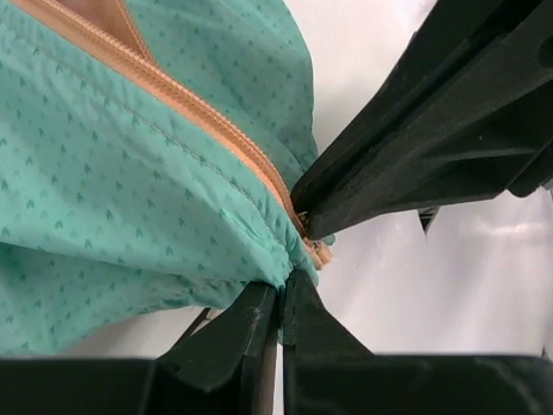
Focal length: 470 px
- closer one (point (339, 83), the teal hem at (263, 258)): The teal hem at (263, 258).
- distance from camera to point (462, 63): 13.2 centimetres.
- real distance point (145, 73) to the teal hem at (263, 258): 6.1 centimetres.
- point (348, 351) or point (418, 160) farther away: Point (418, 160).
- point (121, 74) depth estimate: 13.2 centimetres.
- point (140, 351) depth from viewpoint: 20.7 centimetres.
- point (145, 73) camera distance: 13.2 centimetres.
